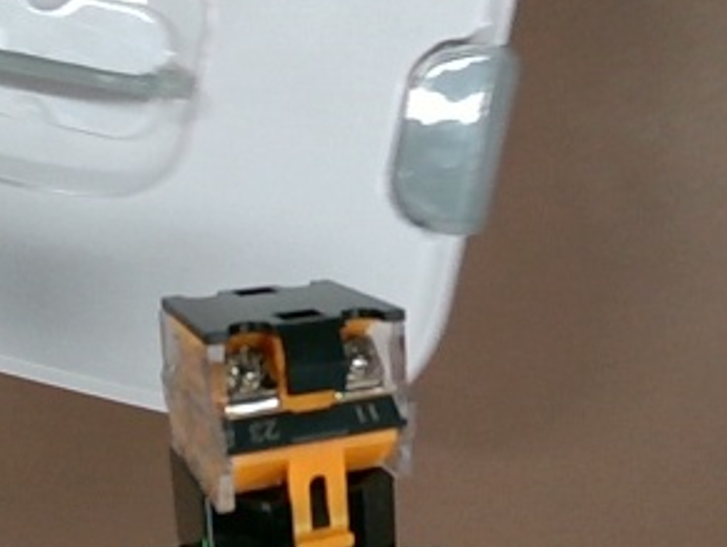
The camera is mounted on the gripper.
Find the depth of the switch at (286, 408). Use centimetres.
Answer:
12.4 centimetres.
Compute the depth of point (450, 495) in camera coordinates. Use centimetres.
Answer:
49.8 centimetres.
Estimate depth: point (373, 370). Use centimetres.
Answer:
13.0 centimetres.
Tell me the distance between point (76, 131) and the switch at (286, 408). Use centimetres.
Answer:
25.6 centimetres.
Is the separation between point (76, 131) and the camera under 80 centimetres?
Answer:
Yes.
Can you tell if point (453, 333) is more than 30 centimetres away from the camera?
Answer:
Yes.
